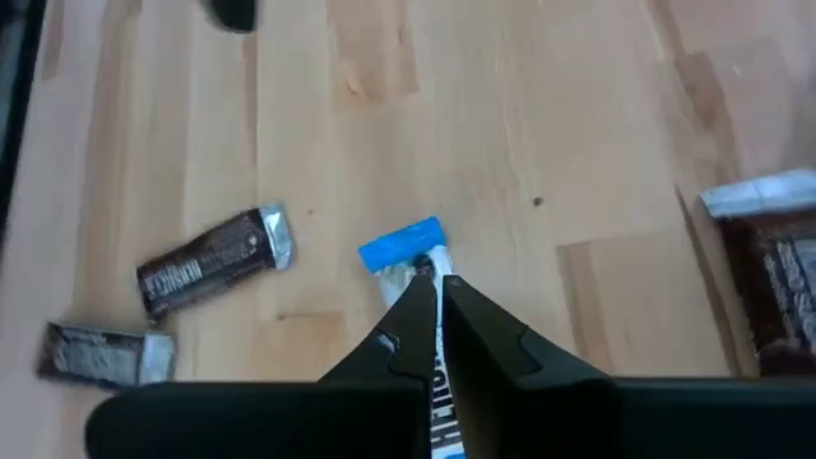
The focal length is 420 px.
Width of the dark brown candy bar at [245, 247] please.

0.028 m.

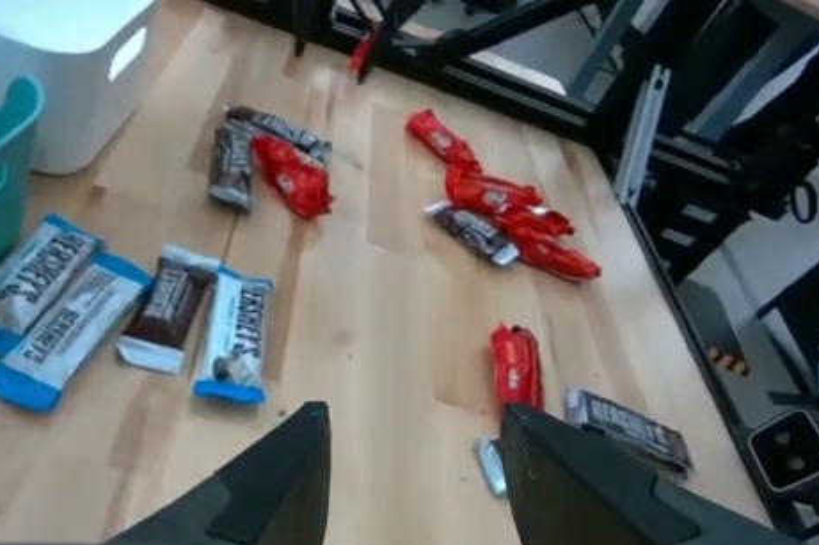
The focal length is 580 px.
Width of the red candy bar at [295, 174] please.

0.033 m.

